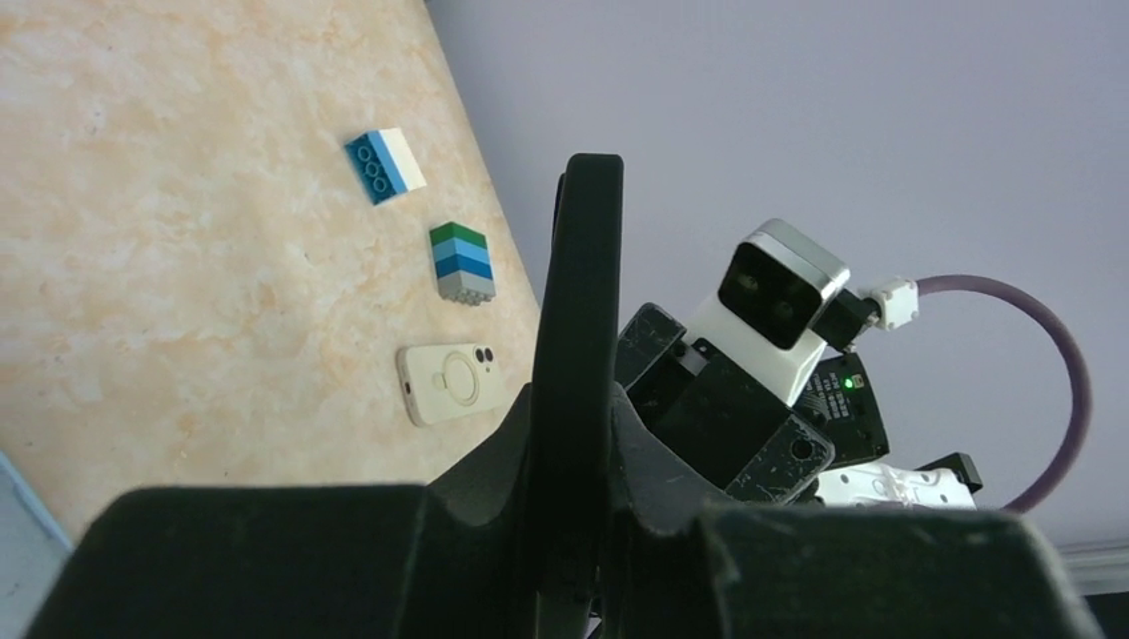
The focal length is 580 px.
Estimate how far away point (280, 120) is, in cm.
48.9
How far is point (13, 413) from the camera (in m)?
0.279
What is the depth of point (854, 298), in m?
0.227
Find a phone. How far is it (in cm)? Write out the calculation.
Position in the image: (453, 385)
Opposite edges: (442, 345), (460, 415)
Size in the image = √((460 − 442)² + (415 − 345)²) = 72 px
Physical size ≈ 7.2 cm
Depth = focal length × physical size / size in the image = 580 × 7.2 / 72 = 58.0 cm
